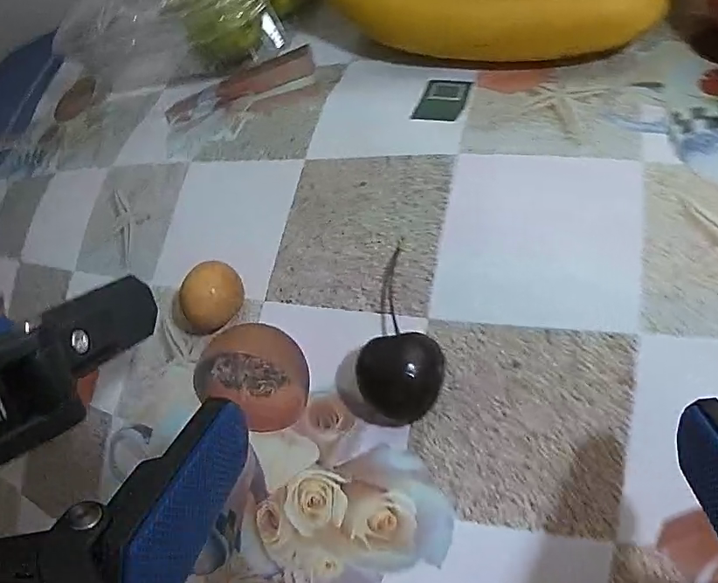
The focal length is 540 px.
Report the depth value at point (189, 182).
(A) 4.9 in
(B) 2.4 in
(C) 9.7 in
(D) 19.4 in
(C)
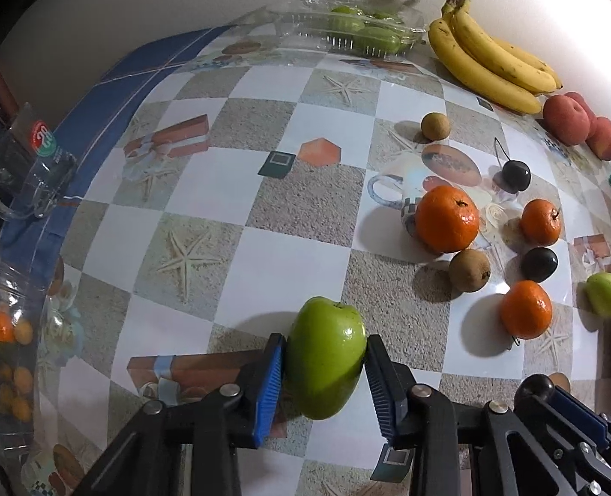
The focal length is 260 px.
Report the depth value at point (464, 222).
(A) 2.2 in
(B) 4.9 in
(B)
